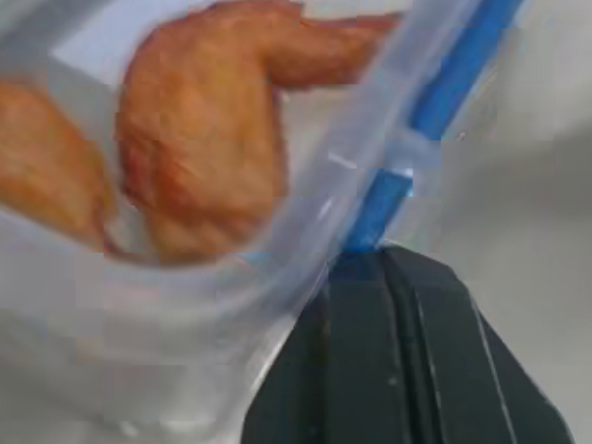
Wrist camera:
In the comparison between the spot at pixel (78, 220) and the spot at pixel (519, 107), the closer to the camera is the spot at pixel (78, 220).
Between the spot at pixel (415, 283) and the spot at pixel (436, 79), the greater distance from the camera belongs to the spot at pixel (436, 79).
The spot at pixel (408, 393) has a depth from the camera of 6.3 cm.
